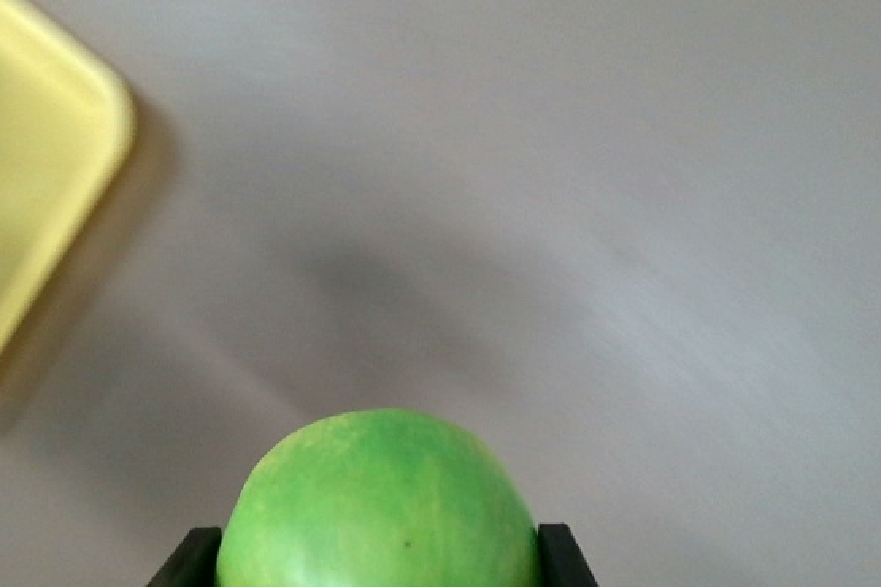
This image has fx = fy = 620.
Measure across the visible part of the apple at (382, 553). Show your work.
Physical size ≈ 7.1 cm
Edges: (219, 553), (537, 553)
Size in the image = 537 - 219 = 318 px
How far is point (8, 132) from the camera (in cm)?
38.5
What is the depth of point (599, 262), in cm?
32.9
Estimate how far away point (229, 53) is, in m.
0.36
